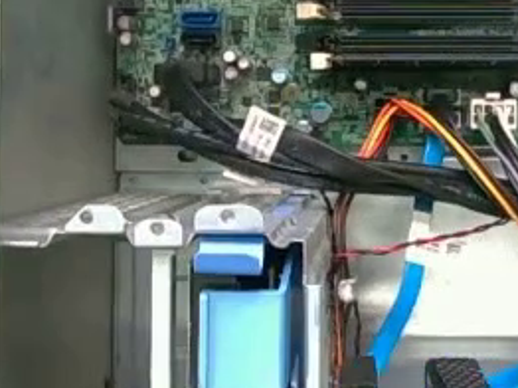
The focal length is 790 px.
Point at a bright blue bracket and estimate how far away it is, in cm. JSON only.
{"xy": [246, 355], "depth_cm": 19.5}
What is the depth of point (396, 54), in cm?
32.4
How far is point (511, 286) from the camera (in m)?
0.350
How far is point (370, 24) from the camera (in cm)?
33.0
